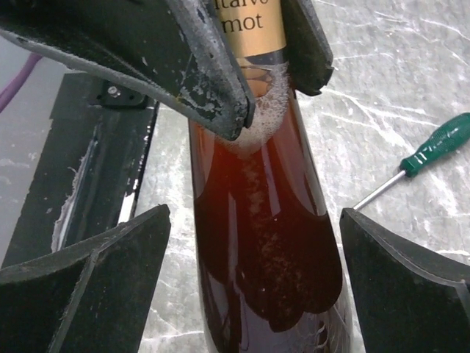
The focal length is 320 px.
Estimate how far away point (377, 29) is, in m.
0.39
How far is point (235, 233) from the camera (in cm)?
10.7
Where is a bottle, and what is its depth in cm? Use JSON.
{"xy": [276, 309], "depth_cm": 11.3}
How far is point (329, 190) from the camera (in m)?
0.31
